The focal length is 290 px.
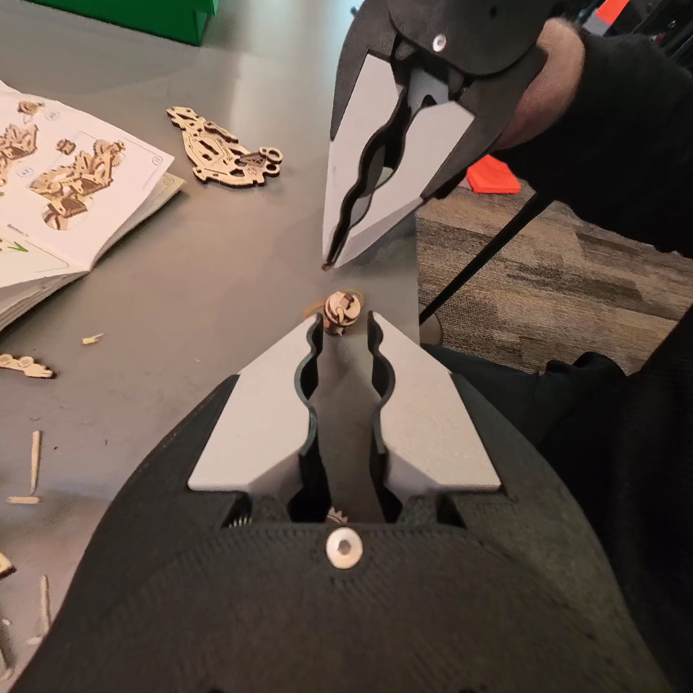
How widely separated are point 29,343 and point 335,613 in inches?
7.77

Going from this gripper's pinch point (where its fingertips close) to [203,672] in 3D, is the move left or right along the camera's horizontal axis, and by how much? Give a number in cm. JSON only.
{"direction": "left", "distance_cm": 1.9}

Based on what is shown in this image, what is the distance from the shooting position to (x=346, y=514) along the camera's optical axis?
154 millimetres

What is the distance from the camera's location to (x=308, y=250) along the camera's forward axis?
8.44 inches

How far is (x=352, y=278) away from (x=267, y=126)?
0.547 feet

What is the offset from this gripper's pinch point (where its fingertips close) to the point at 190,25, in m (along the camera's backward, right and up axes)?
(-0.106, -0.139, 0.269)

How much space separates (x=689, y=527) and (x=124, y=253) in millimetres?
312

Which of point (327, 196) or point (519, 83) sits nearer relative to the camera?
point (519, 83)

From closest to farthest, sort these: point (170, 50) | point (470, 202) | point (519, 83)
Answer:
point (519, 83), point (170, 50), point (470, 202)

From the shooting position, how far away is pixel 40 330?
0.500ft

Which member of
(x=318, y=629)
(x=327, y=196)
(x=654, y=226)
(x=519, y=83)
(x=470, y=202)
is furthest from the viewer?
(x=470, y=202)

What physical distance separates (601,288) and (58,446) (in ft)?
6.192

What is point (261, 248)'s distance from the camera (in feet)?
0.672

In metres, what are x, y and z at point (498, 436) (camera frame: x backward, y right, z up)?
(-0.073, 0.038, -0.023)

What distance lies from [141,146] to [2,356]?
14.4 centimetres

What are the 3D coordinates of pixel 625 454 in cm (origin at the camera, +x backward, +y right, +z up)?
(-15.6, 15.0, -5.8)

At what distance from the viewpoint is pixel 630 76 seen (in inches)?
6.94

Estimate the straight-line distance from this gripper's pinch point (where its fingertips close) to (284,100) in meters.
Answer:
0.257

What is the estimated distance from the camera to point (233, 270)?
7.61 inches

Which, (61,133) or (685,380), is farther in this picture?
(61,133)

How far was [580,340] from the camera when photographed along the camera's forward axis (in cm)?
122.1

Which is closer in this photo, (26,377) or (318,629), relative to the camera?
(318,629)

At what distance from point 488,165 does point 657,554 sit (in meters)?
1.719

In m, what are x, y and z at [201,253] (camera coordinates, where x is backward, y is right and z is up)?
(-0.192, -0.096, 0.062)

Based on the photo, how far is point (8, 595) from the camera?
0.114 meters

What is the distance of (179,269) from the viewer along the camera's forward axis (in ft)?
0.605

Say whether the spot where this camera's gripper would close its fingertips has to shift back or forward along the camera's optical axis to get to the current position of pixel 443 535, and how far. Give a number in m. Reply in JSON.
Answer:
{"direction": "back", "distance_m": 0.101}
